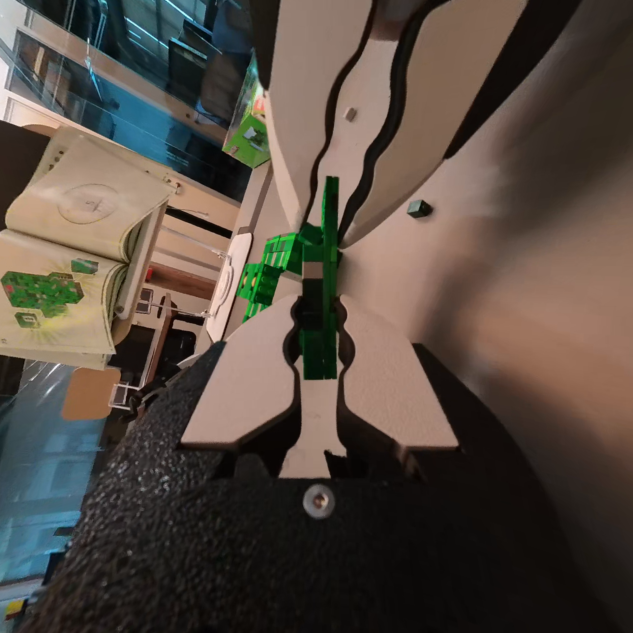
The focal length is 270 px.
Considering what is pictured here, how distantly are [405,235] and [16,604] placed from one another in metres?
6.720

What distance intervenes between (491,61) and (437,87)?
0.016 m

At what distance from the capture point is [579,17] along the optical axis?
12.4cm

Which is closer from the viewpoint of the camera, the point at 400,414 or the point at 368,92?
the point at 400,414

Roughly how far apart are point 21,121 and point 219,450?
14.079ft

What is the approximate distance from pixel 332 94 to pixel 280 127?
21 mm

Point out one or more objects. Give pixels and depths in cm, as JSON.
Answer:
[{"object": "green lego box", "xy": [250, 137], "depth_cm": 45.9}, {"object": "flat green lego panel", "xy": [318, 342], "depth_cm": 12.8}, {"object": "larger green lego build", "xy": [267, 274], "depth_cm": 21.4}, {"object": "small dark loose brick", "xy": [418, 208], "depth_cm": 16.6}, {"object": "grey table", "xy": [462, 291], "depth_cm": 13.9}, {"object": "open instruction booklet", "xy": [61, 253], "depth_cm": 40.2}]

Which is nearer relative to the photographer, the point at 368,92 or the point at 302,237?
the point at 302,237

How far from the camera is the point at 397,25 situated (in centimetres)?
10.7

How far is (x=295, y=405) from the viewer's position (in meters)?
0.072

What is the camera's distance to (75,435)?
363.7 centimetres

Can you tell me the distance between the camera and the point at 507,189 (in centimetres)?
13.3

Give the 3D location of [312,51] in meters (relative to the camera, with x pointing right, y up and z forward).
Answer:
(-0.001, 0.083, 0.083)

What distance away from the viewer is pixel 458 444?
0.207ft

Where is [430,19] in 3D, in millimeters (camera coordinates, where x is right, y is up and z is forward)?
(33, 85, 76)

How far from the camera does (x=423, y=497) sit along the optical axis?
1.97 inches

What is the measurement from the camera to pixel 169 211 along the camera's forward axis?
143.3 centimetres

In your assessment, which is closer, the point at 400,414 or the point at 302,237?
the point at 400,414
